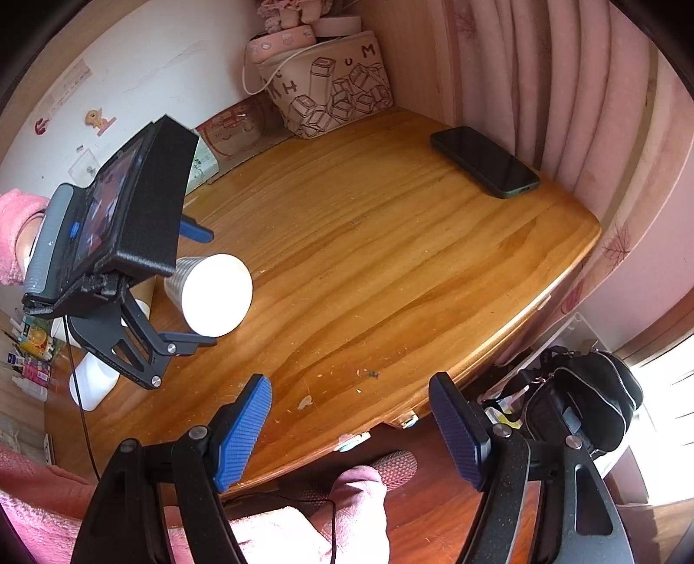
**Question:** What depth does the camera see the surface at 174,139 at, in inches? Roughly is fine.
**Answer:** 4 in

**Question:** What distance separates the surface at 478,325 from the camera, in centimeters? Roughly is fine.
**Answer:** 18 cm

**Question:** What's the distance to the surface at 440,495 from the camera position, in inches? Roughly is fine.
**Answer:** 26 in

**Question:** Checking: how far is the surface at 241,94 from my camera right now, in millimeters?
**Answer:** 360 mm

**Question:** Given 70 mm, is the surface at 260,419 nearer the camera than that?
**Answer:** No

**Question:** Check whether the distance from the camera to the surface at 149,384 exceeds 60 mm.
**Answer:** Yes

